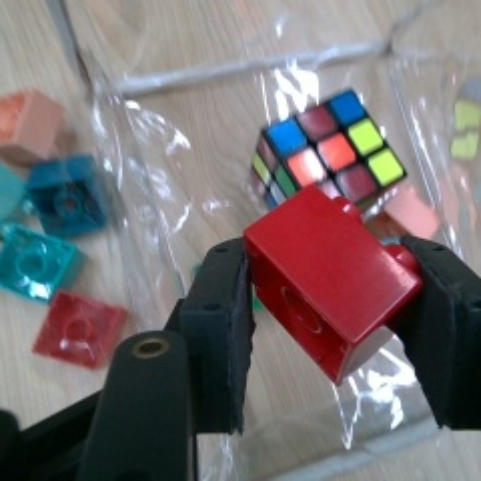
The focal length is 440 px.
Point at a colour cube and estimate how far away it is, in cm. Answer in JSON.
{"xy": [327, 151], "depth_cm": 21.3}
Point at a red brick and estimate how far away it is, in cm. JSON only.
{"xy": [327, 273], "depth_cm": 8.5}
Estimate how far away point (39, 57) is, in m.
0.26
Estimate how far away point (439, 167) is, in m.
0.29
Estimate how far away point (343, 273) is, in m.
0.09
